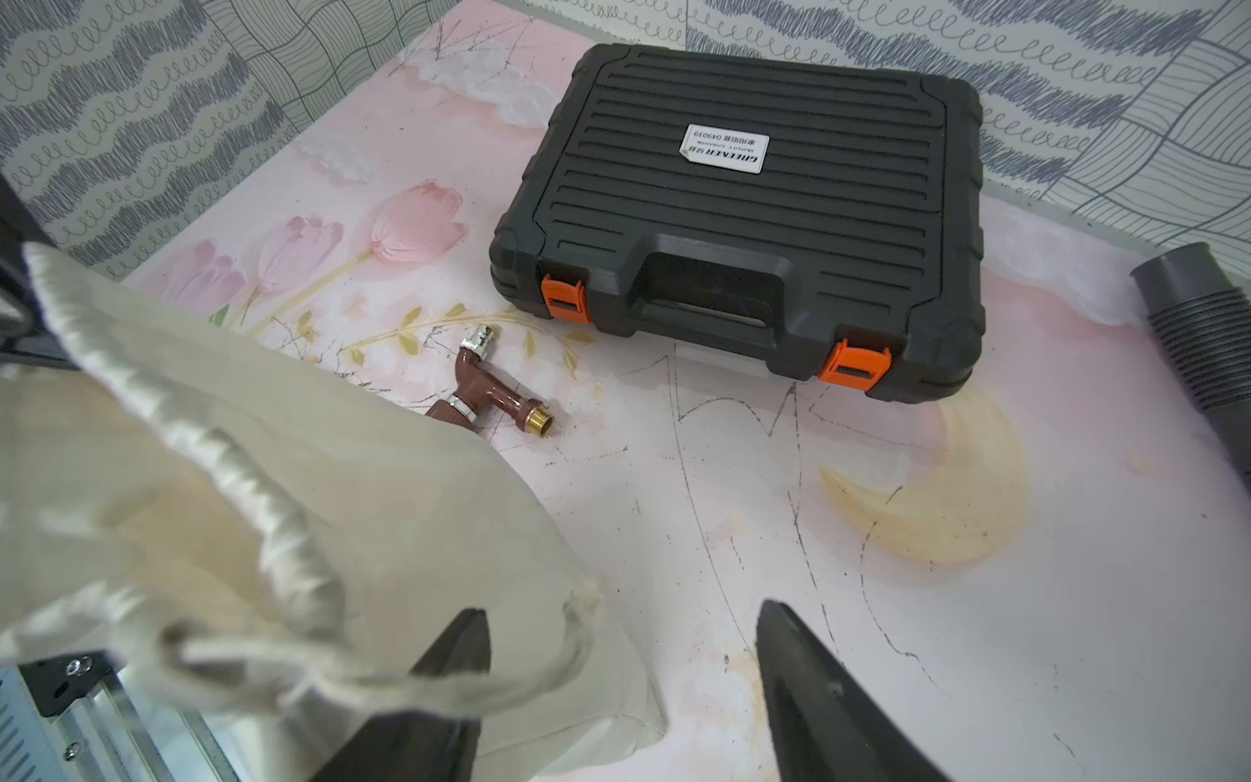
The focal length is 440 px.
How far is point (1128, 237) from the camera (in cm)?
39.9
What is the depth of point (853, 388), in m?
0.359
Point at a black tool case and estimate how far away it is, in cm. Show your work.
Location: (810, 264)
Endpoints: (522, 180), (981, 248)
Span in the image = √((981 - 522)² + (248 - 180)²) = 464 px
Real span ≈ 35.4 cm
Depth = focal length · real span / span in the image = 440 · 35.4 / 464 = 33.6 cm
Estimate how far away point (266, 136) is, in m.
0.582
